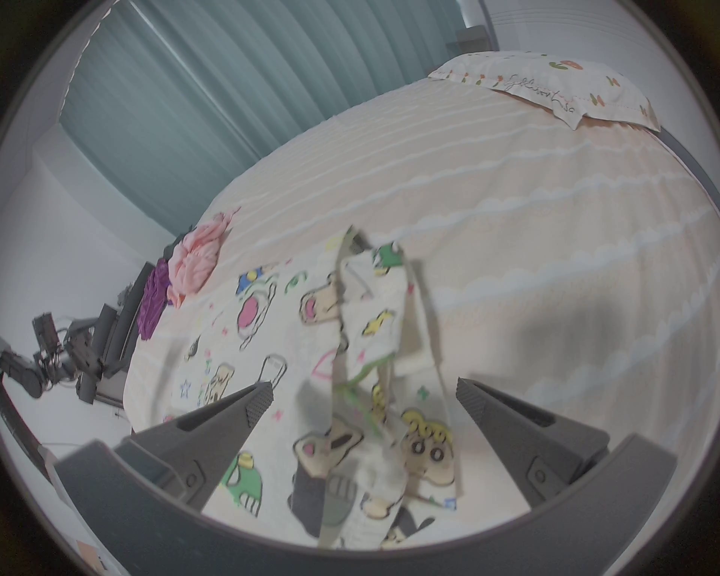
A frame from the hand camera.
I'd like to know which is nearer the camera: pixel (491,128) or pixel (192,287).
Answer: pixel (491,128)
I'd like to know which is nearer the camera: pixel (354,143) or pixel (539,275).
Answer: pixel (539,275)
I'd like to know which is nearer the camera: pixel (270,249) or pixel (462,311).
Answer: pixel (462,311)
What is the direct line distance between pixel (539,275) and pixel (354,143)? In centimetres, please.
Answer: 43.7
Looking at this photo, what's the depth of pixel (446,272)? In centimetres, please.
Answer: 13.9
